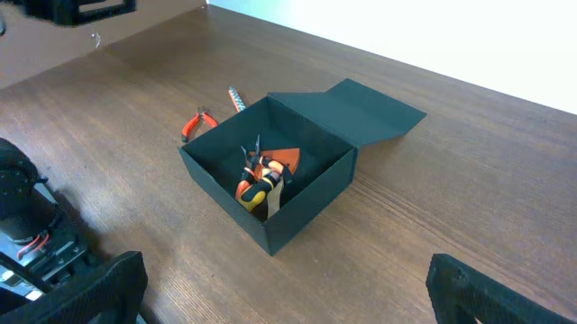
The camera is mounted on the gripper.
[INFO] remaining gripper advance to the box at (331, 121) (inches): 15.5
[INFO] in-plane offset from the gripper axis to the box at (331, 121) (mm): 72 to the right / 70 down
